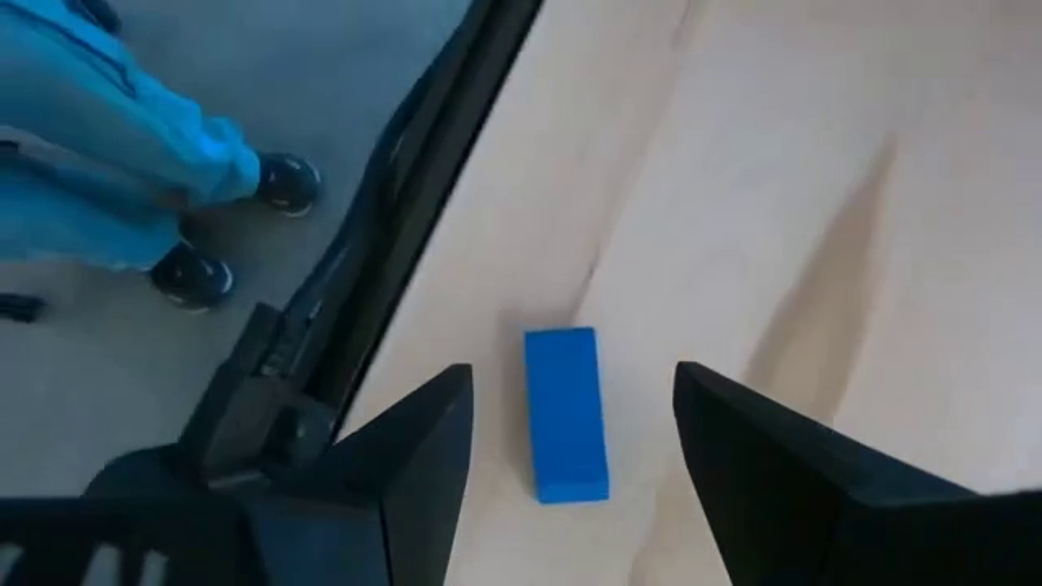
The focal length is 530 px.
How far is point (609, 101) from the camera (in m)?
0.170
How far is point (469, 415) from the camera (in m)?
0.096
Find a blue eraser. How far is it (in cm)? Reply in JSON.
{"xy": [567, 414], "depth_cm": 15.2}
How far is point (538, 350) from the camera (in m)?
0.154
